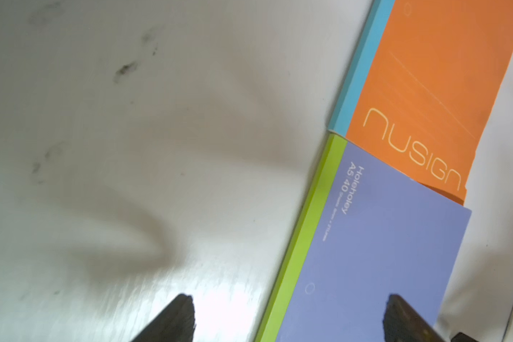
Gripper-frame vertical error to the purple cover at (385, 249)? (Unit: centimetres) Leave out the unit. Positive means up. -3.8
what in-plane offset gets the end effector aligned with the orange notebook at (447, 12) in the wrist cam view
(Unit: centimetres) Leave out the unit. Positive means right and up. [10.9, 10.4]
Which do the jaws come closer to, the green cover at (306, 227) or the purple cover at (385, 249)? green cover
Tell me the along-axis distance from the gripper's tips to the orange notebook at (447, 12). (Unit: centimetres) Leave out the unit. 13.2
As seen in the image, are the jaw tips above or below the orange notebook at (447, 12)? below
